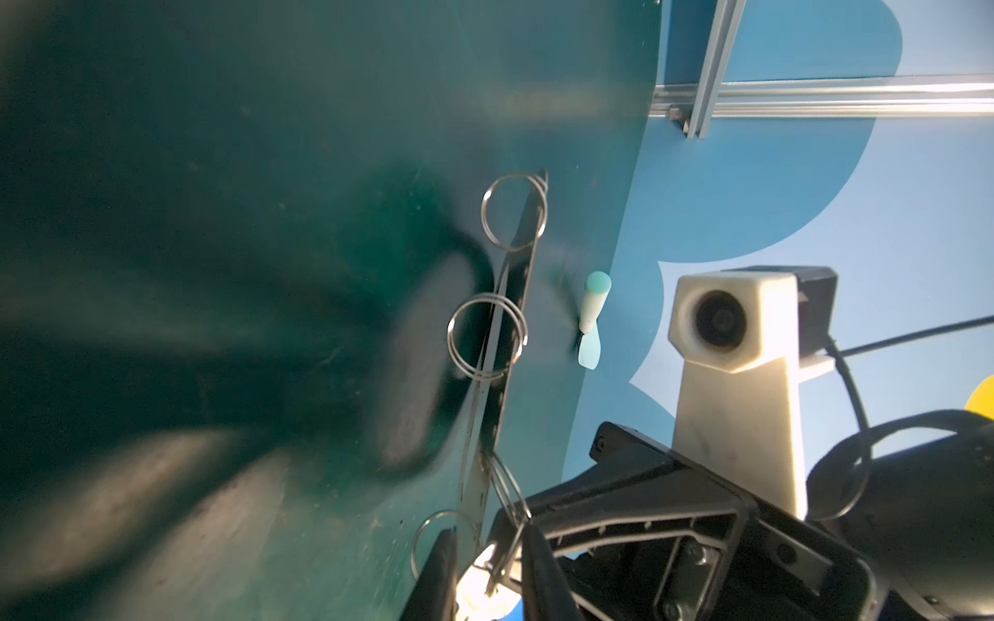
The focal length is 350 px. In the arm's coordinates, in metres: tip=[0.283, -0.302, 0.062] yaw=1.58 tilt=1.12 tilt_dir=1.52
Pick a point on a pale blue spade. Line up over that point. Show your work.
Pale blue spade: at (598, 281)
Where the gripper would land: (347, 476)
Offset right in the picture ≈ 0.294 m
Offset up in the picture ≈ -0.030 m (as if seen from straight overhead; perspective puts the point's pixel above the landing spot)
Picture right, in the arm's axes = (cos(yaw), sin(yaw)) = (cos(1.58), sin(1.58)) = (-0.009, 1.000)
Picture up, in the arm's axes = (-sin(yaw), cos(yaw)) = (-1.000, -0.009)
Move = offset right × picture right + offset up × picture up = 0.294 × (-0.009, 1.000) + (-0.030) × (-1.000, -0.009) = (0.027, 0.294) m
New position = tip + move = (0.283, -0.302) + (0.027, 0.294) = (0.310, -0.008) m
Distance to move = √(0.027² + 0.294²) = 0.295 m
Lined up already (within 0.02 m)? 0.295 ≥ 0.02, so no
